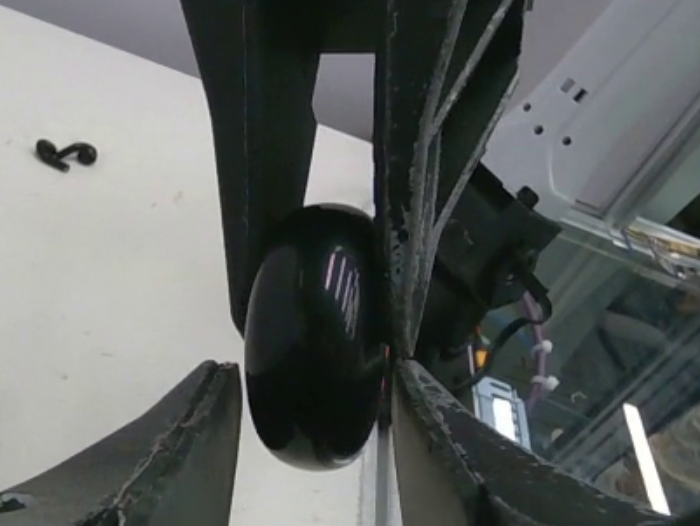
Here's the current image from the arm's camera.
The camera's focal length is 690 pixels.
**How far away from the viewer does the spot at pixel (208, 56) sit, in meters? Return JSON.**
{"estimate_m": 0.115}

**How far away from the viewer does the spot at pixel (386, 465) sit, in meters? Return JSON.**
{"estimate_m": 0.424}

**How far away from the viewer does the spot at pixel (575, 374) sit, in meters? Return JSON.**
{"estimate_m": 0.578}

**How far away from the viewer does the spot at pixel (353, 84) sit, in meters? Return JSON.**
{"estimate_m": 0.745}

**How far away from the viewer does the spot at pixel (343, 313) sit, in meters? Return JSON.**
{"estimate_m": 0.110}

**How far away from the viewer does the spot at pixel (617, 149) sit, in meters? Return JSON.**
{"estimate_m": 0.770}

